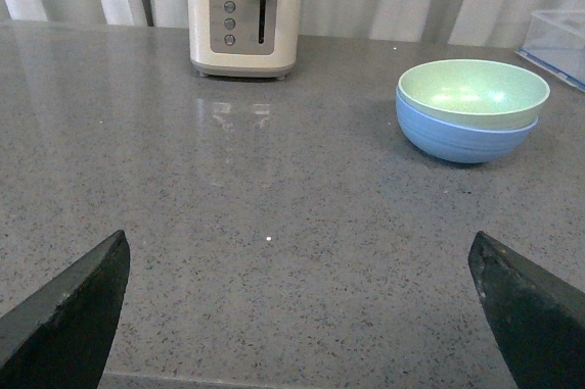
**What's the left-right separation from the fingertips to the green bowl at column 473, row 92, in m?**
0.236 m right

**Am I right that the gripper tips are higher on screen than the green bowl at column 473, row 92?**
no

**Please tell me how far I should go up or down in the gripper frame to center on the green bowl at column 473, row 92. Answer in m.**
0.094 m down

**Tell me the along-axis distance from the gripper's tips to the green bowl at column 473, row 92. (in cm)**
35.9 cm

